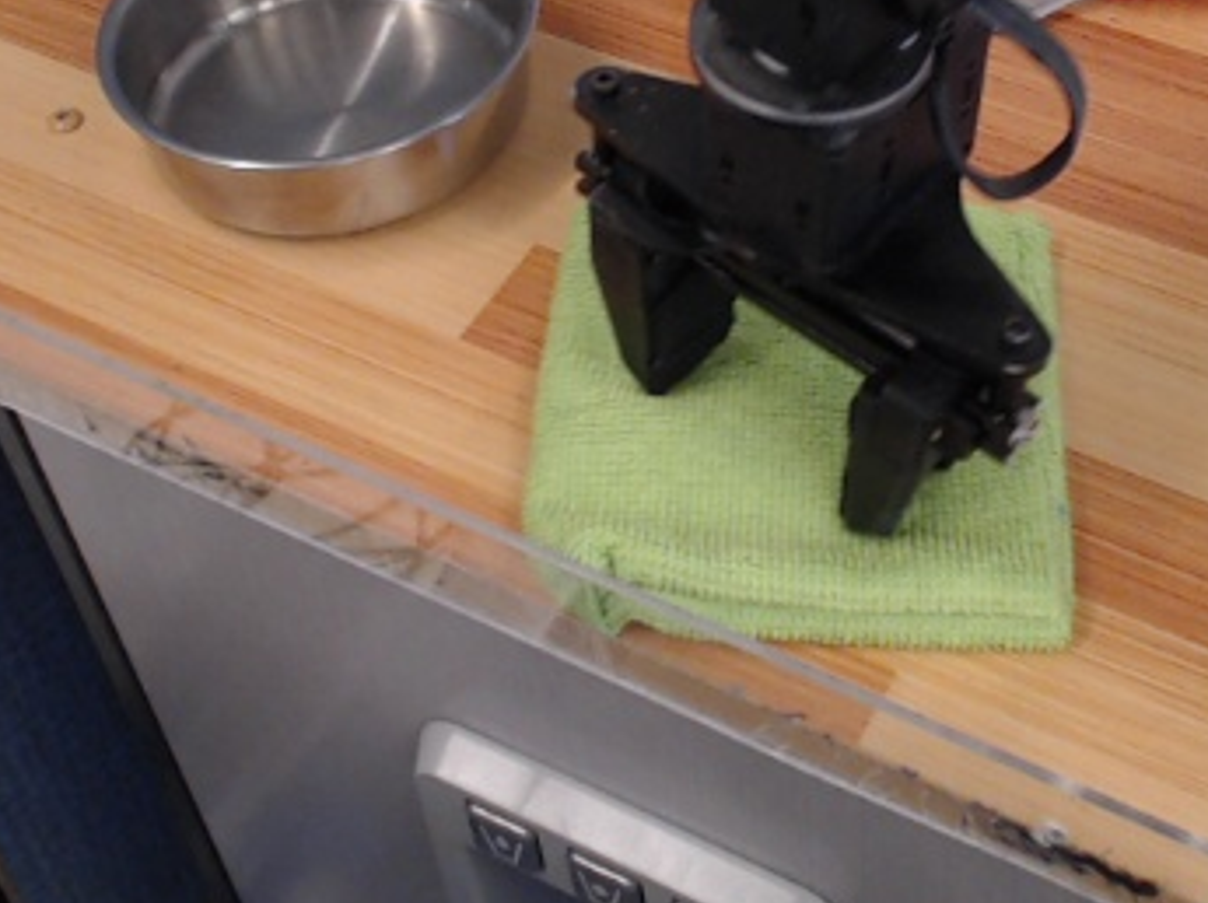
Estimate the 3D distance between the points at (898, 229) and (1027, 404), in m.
0.038
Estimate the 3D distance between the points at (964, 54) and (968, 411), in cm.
6.2
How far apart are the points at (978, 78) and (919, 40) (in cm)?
3.6
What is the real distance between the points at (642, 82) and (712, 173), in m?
0.037
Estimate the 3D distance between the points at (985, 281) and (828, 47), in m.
0.062
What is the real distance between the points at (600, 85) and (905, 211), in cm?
6.3
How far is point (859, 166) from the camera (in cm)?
35.2
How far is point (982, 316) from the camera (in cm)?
36.1
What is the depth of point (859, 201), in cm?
35.9
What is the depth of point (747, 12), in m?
0.334
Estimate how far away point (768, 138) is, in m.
0.350
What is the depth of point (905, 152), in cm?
36.5
